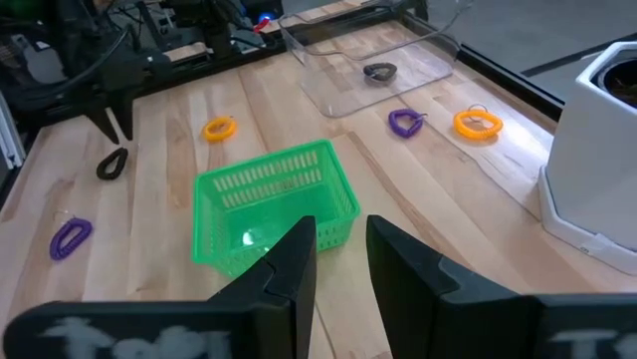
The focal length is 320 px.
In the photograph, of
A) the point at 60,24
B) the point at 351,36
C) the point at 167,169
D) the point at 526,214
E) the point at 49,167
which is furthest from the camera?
the point at 351,36

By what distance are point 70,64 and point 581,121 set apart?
19.89 inches

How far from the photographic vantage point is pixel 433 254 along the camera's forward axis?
0.077m

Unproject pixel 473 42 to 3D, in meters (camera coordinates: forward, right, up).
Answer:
(2.348, 1.139, 0.981)

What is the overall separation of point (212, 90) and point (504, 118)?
1.568 ft

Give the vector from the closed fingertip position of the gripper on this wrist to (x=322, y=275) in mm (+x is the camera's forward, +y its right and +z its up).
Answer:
(201, -5, -76)

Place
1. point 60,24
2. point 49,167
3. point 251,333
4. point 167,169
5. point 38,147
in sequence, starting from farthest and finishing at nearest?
point 38,147 > point 49,167 > point 167,169 > point 60,24 > point 251,333

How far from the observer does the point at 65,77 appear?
388mm

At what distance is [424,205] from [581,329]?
32.4 cm

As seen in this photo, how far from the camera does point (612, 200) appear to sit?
0.788 feet

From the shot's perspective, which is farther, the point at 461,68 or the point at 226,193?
the point at 461,68

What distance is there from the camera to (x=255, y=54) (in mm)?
644

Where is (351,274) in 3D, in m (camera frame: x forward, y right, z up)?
(0.306, 0.033, -0.092)

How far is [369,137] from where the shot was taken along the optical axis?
0.438 metres

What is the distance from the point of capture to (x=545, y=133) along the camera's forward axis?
1.295 feet

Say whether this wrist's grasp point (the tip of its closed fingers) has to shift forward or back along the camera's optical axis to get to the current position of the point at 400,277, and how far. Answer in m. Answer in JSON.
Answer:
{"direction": "back", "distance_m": 0.032}

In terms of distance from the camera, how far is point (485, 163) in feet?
1.237

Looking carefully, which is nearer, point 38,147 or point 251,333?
point 251,333

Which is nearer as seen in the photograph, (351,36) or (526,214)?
(526,214)

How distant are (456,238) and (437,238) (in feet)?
0.058

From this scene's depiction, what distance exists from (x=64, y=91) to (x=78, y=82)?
0.84 inches

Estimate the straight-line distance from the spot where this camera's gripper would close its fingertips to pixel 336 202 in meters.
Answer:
0.245

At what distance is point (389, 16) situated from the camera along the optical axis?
68.4 centimetres

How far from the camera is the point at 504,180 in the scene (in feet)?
1.163

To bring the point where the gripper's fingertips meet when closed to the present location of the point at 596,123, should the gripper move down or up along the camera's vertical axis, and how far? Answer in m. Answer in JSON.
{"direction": "up", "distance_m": 0.057}

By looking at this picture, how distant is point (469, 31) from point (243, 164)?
2711 millimetres

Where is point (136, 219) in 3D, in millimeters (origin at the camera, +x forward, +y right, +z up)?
(395, -221, -52)
